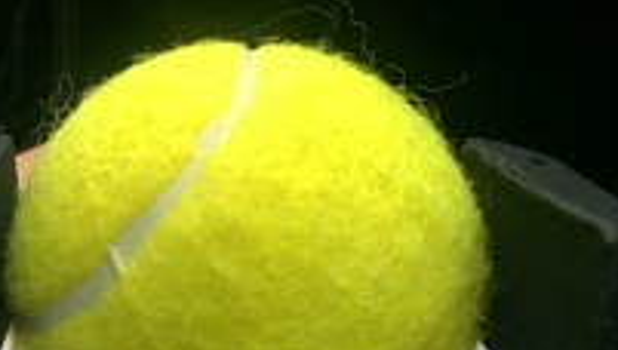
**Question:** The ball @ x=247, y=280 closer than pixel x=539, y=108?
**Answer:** Yes

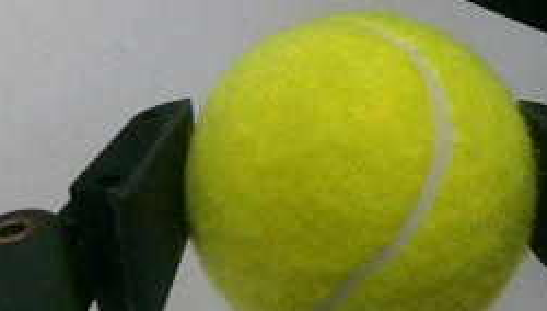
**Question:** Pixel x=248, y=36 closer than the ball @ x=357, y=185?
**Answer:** No

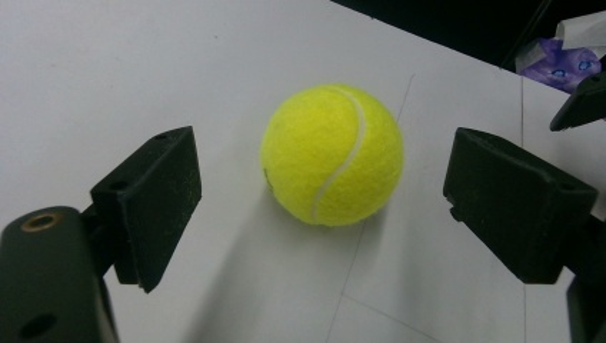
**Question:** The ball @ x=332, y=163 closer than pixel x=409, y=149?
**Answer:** Yes

